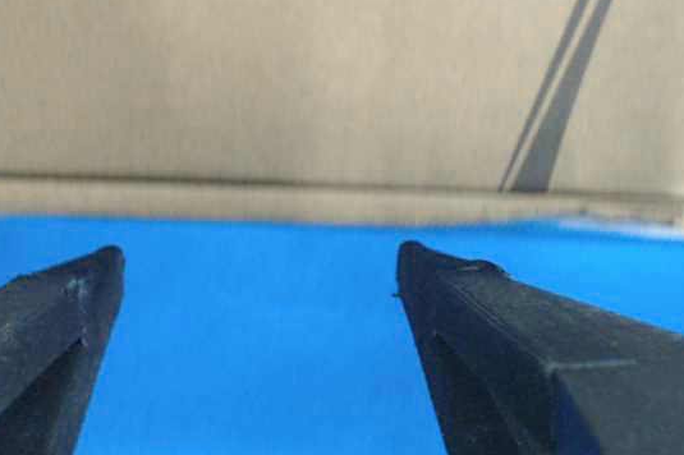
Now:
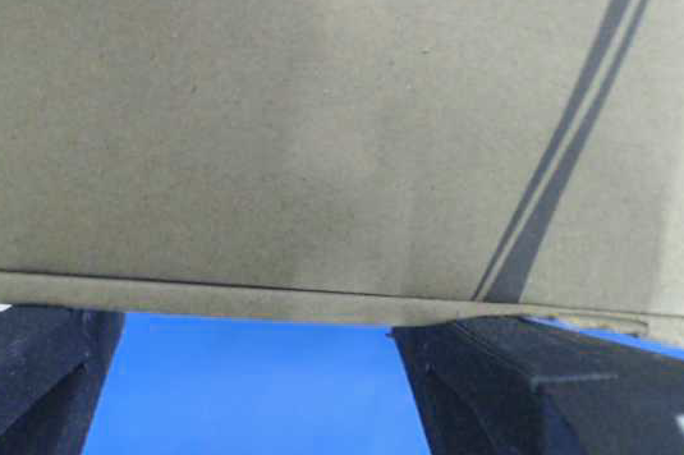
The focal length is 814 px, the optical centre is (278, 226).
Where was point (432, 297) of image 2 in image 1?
moved
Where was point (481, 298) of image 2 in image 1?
moved
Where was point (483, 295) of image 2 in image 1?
moved
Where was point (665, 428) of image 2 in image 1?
on the gripper
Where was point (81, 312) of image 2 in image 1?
on the gripper
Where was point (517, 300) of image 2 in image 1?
moved
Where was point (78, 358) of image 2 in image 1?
on the gripper
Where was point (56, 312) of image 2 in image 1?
on the gripper
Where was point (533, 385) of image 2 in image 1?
on the gripper
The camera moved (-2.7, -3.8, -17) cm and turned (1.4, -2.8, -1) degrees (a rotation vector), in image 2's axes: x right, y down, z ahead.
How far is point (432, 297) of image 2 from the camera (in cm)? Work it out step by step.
Match in image 1: it moved, so can't triangulate
Depth ≈ 12.7 cm
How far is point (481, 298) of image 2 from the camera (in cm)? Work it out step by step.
Match in image 1: it moved, so can't triangulate
Depth ≈ 12.4 cm
